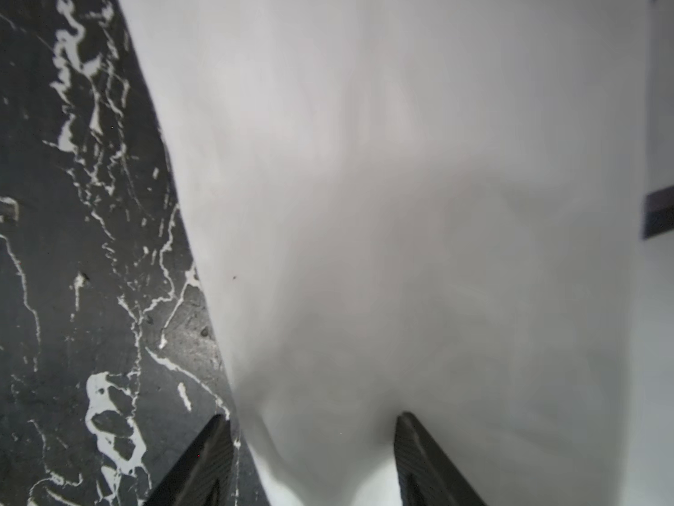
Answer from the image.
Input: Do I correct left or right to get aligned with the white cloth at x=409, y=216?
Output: Right
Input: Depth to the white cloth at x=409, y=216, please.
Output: 8.2 cm
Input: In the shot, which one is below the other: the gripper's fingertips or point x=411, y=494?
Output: Point x=411, y=494
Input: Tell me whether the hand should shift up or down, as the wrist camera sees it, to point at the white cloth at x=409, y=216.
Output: Up
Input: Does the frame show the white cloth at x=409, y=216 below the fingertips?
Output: No
